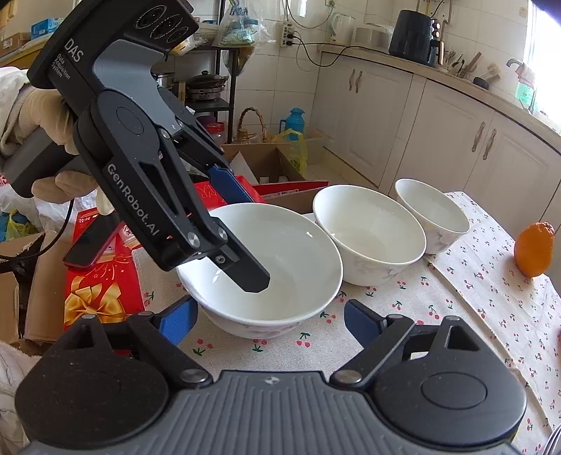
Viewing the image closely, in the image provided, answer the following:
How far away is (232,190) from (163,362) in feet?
0.53

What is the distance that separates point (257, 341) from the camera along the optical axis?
181mm

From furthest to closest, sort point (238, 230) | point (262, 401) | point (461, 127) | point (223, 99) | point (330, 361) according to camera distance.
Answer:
point (223, 99)
point (461, 127)
point (238, 230)
point (330, 361)
point (262, 401)

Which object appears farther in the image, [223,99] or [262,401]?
[223,99]

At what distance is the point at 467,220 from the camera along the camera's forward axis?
255 mm

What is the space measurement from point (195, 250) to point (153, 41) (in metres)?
0.13

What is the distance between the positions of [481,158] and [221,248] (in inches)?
45.34

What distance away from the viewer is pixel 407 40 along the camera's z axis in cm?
87.6

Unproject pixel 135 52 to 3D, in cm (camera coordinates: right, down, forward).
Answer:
(-7.9, -10.9, 10.7)

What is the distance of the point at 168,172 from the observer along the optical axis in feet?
0.38

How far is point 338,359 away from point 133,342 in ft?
0.49

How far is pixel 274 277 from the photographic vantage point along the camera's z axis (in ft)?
0.65

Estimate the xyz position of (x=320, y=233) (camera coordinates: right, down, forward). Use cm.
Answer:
(3.7, -0.5, 19.5)

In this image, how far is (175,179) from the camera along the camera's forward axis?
0.12 metres

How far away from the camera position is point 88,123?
0.08 meters

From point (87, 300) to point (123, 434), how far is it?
385mm

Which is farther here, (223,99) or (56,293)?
(223,99)

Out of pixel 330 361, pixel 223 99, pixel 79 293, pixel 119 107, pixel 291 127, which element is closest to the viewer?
pixel 119 107

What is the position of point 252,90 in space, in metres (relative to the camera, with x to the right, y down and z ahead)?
(-0.125, -0.970, 1.486)

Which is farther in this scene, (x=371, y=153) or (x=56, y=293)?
(x=371, y=153)

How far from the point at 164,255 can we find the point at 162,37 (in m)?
0.14

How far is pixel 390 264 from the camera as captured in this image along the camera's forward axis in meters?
0.18

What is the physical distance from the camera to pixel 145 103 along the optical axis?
122 mm
